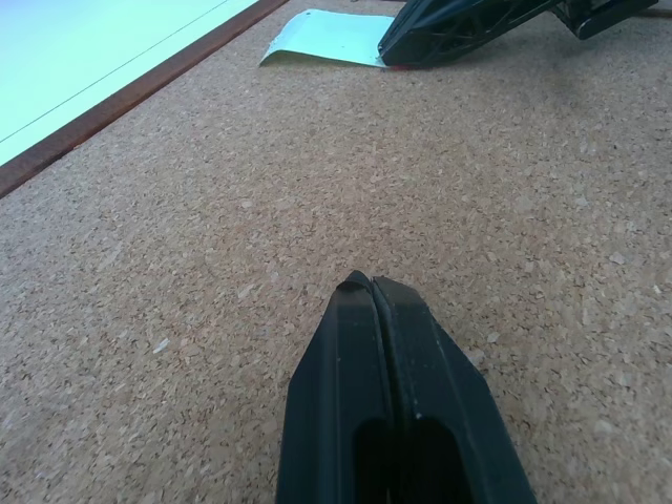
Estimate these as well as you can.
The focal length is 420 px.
Which of the spot at (245, 357) and the spot at (302, 242) is at the greater distance from the camera? Reply in plain English. Answer: The farther one is the spot at (302, 242).
Estimate depth: the spot at (597, 434). Reply in plain English. Answer: Somewhere near 8.1 centimeters.
Which sits further from the lens, the spot at (610, 53) or the spot at (457, 190)? Reply in plain English. Answer: That's the spot at (610, 53).
How far away from the viewer does the spot at (200, 431) sit? Reply in plain English. Answer: About 9.1 centimeters.
how far apart the spot at (200, 431) and the spot at (610, 53)
Reply in plain English. Answer: Around 20.7 centimeters, point to point.
I want to know how far the spot at (308, 89) is from the camera. Reply in plain English. Answer: 18.3 centimeters or so.
